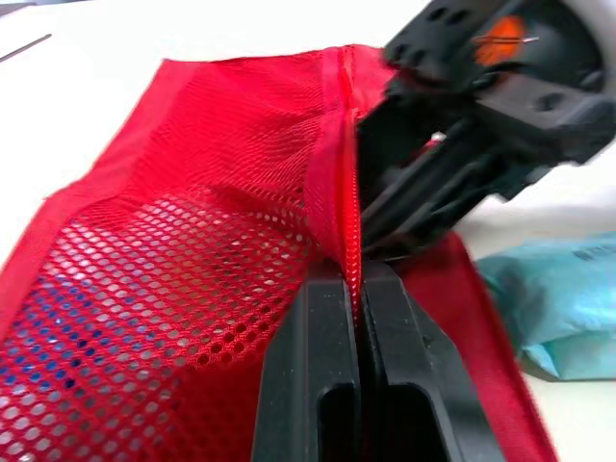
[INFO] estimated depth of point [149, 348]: 10.9 centimeters
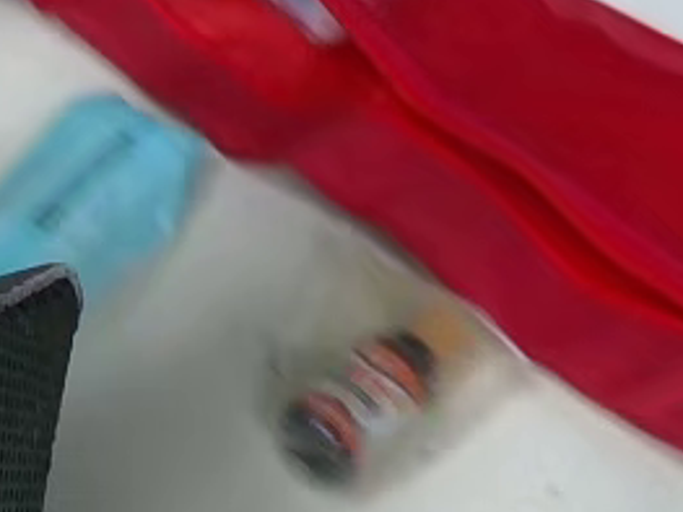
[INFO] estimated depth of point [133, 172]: 32.9 centimeters
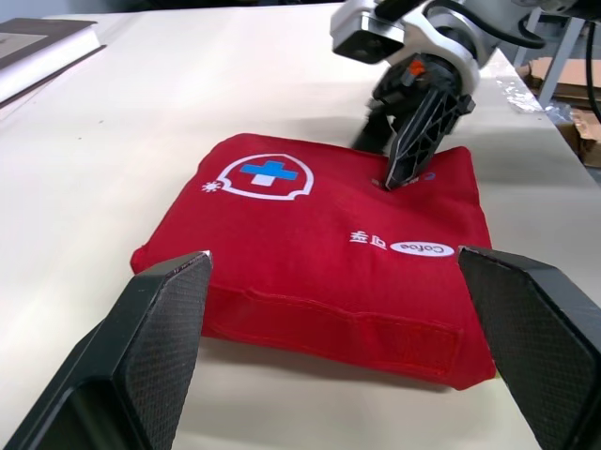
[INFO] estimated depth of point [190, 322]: 8.5 centimeters
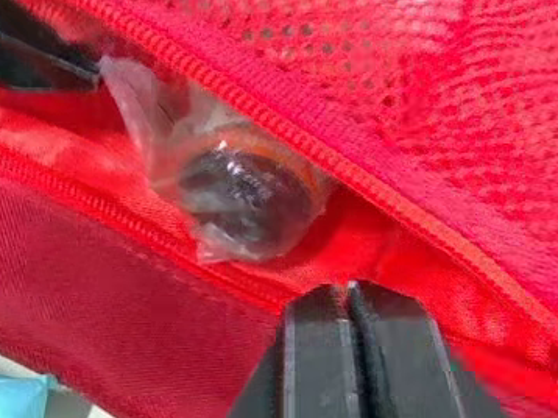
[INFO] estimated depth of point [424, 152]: 11.4 centimeters
